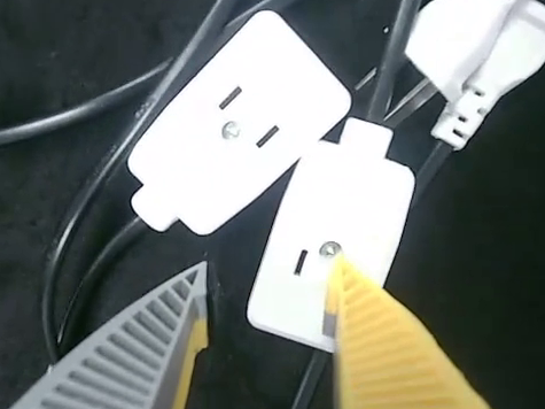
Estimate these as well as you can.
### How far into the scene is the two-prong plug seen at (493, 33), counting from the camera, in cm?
Roughly 12.5 cm

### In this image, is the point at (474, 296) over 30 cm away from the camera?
No

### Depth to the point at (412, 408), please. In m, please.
Roughly 0.085 m

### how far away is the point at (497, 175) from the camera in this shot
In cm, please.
Roughly 14.9 cm

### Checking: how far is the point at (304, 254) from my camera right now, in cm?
Roughly 13.0 cm

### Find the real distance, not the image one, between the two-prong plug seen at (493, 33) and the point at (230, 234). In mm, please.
Roughly 82 mm

